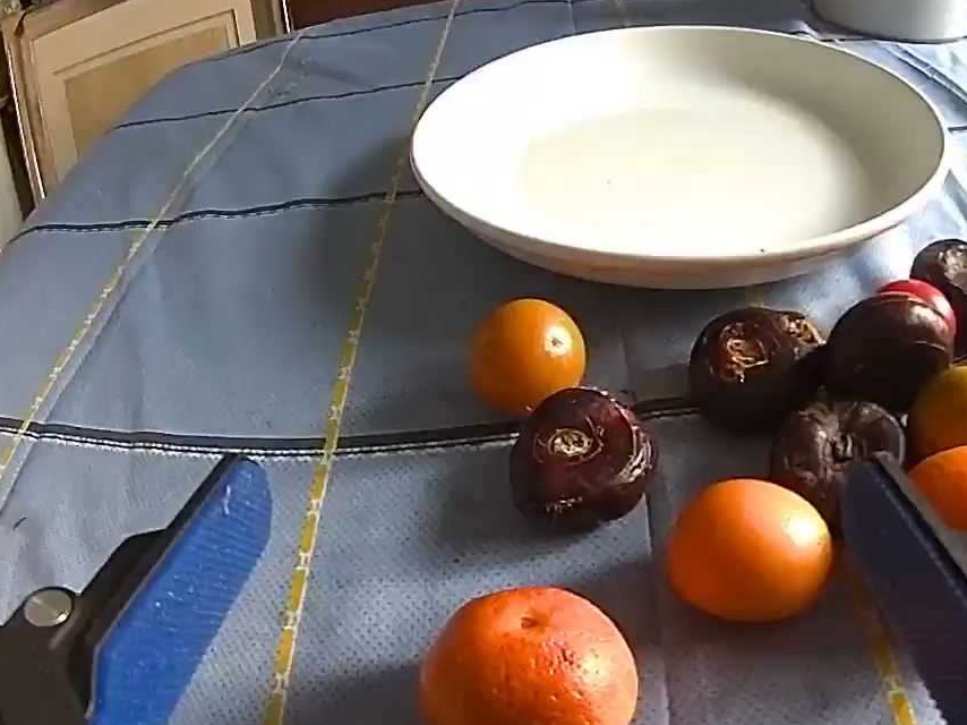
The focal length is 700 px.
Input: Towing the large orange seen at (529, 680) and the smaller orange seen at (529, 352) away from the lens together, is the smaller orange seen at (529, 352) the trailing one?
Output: no
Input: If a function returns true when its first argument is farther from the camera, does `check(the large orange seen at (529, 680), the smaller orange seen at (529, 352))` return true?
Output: no
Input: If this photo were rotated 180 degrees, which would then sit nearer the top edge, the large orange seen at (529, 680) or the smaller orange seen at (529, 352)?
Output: the large orange
